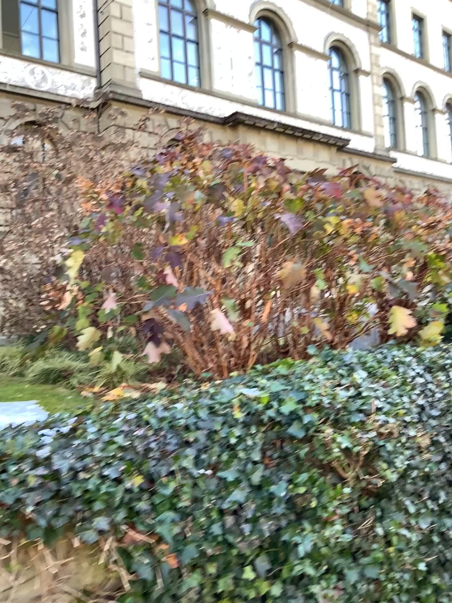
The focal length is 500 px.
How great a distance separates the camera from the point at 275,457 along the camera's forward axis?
2.08 meters

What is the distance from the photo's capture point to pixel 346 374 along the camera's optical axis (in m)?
2.50

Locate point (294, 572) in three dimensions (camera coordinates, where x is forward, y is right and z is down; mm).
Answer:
(1929, 267, 1069)

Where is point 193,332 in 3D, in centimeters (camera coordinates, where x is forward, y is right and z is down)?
(322, -21, 24)

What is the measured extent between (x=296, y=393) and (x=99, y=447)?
0.92 m

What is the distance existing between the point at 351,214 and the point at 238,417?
214 centimetres

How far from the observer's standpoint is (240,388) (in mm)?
2348

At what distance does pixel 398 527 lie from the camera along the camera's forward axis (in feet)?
7.27

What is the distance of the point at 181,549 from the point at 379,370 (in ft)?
4.78

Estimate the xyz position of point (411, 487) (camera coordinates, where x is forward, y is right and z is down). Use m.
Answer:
(2.40, 0.90, 0.92)

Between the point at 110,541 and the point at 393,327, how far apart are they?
256 centimetres

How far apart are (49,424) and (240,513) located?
0.81 meters

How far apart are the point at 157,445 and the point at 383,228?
250 centimetres

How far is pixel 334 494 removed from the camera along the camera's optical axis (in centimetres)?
205

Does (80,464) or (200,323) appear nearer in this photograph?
(80,464)

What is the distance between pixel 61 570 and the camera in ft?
5.53

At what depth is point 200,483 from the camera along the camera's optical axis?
1865 millimetres

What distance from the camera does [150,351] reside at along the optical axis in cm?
281

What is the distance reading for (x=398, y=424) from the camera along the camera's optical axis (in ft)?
8.02
